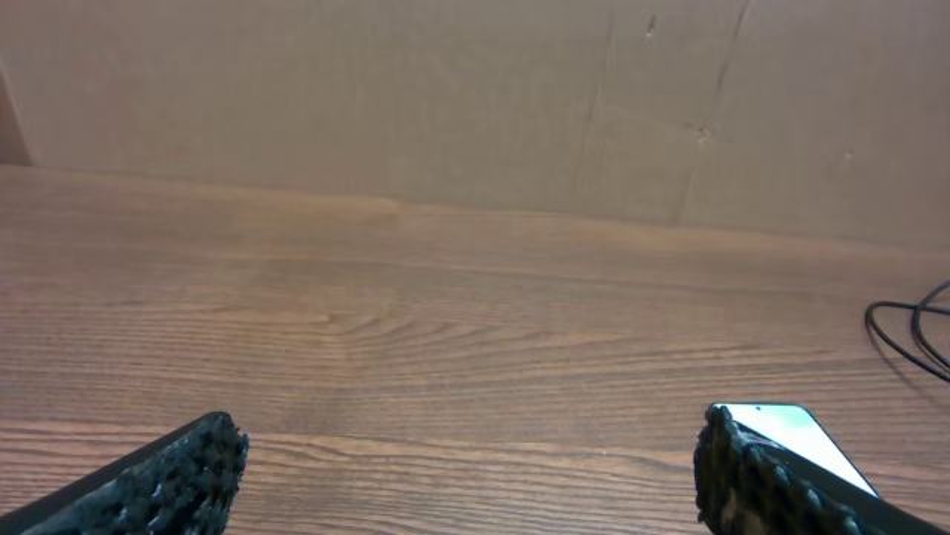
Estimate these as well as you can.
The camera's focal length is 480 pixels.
The distance from the fingertips to the phone is 32.6 cm.
